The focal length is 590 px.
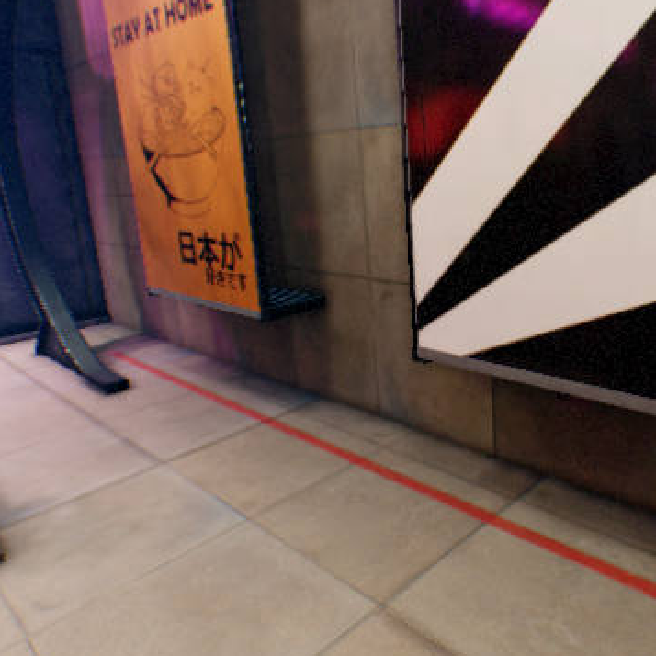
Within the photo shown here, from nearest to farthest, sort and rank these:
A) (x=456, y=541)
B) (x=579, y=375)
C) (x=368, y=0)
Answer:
(x=579, y=375) < (x=456, y=541) < (x=368, y=0)

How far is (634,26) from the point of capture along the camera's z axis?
2708 mm

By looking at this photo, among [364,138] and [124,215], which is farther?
[124,215]

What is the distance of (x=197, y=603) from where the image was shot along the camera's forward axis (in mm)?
4009

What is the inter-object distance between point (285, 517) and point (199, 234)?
3.38m

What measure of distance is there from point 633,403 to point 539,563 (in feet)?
4.41

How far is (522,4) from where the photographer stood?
124 inches

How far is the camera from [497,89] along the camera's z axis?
11.2 ft

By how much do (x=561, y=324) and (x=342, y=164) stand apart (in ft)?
10.7

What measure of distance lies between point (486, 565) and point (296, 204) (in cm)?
433

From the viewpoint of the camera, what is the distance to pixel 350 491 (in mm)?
5036

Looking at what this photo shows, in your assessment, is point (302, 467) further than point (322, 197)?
No

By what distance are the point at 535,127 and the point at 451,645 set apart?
302 cm

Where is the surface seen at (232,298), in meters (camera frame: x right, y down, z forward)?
(-0.96, -0.33, 6.55)

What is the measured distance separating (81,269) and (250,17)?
6.68 m

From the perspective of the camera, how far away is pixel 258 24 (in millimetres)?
6498

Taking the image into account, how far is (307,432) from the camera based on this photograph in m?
6.24

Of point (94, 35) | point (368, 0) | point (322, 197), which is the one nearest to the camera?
point (368, 0)

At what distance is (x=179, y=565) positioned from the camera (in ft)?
14.5

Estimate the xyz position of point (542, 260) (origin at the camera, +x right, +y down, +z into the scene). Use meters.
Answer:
(1.34, -0.42, 3.45)

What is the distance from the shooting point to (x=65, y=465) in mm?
6201

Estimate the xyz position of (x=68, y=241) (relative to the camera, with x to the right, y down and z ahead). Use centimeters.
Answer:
(-454, -160, 1148)
